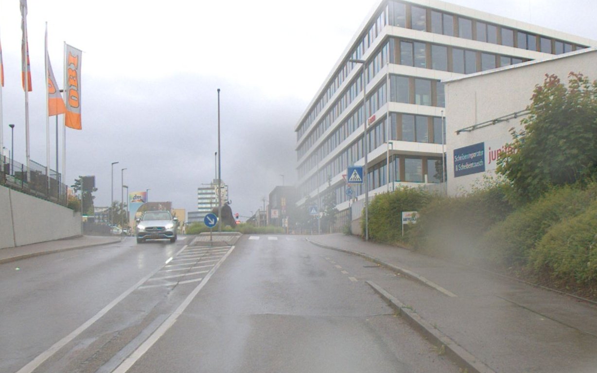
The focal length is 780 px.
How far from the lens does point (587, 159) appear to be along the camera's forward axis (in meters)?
17.6

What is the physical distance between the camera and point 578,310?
10.7 metres

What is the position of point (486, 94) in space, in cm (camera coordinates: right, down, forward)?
(668, -310, 2798)

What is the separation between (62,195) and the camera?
1599 inches

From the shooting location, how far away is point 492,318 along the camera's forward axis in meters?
10.2

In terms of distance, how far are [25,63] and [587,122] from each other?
86.2 ft

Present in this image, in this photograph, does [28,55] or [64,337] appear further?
[28,55]

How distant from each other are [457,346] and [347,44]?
2914 centimetres

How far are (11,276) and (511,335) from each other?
12563 mm

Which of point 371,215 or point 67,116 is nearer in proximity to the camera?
point 371,215

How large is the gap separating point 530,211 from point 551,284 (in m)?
4.14

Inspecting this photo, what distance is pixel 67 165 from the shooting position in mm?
42609

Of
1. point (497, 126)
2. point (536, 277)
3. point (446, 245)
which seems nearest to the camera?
point (536, 277)

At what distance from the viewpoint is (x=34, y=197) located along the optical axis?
116ft

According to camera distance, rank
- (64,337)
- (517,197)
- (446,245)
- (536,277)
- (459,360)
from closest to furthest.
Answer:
(459,360) → (64,337) → (536,277) → (517,197) → (446,245)

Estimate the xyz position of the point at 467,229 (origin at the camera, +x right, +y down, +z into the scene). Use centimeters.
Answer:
(481, 117, 2237)

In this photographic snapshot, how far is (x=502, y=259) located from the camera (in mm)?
16977

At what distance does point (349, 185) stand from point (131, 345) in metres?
36.1

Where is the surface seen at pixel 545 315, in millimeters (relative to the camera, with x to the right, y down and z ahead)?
(3248, 1611, 10284)

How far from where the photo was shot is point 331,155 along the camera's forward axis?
36.8m

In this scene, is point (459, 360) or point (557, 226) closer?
point (459, 360)

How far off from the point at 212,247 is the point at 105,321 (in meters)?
21.1

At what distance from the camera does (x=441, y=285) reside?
1433cm
